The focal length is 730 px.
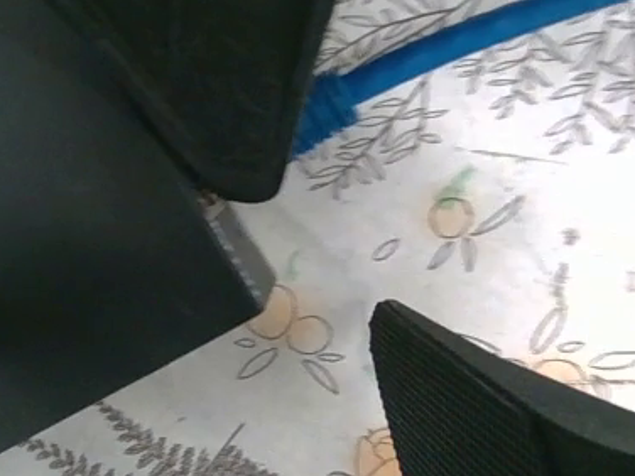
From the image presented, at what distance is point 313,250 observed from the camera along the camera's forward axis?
0.161m

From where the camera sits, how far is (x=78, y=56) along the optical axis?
13.1 cm

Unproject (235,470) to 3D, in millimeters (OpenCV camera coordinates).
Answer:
(-20, 55, 172)

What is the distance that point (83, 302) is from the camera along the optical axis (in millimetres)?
139

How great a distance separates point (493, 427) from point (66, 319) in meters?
0.082

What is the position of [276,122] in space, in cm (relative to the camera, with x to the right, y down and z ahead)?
(-0.7, -2.0, 12.5)

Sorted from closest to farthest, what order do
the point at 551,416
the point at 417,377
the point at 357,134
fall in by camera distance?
the point at 551,416, the point at 417,377, the point at 357,134

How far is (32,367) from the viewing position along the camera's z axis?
142 mm

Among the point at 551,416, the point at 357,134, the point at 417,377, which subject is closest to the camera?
the point at 551,416

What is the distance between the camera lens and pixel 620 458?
0.248 ft

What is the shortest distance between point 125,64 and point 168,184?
2.6 centimetres

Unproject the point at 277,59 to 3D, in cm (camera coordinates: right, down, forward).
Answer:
(-0.7, -2.9, 11.7)

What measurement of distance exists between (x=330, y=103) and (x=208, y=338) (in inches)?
1.99

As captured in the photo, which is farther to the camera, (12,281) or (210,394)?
(210,394)

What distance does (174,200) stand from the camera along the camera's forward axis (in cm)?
13.5

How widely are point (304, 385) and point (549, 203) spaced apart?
64 mm

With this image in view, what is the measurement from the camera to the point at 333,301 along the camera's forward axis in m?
0.163

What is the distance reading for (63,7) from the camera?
10.8 centimetres

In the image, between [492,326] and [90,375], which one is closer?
[90,375]

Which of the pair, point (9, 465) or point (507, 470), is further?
point (9, 465)

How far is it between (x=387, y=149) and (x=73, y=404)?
0.083 m

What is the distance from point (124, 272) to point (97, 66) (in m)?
0.040

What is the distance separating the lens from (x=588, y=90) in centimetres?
15.2
